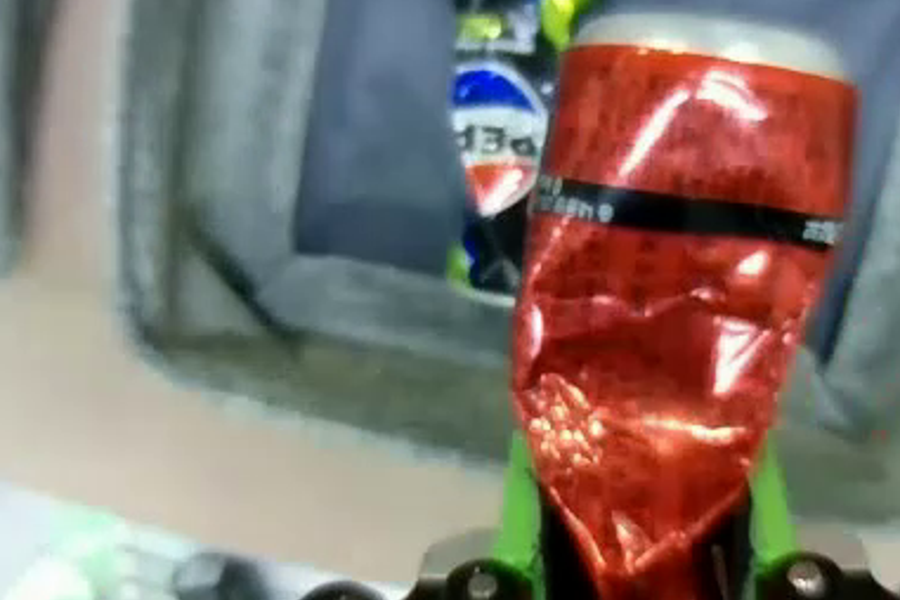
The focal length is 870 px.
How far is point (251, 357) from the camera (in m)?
0.285
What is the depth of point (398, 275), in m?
0.317
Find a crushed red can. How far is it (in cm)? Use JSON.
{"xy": [690, 194], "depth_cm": 12.5}
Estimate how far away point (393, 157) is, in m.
0.305
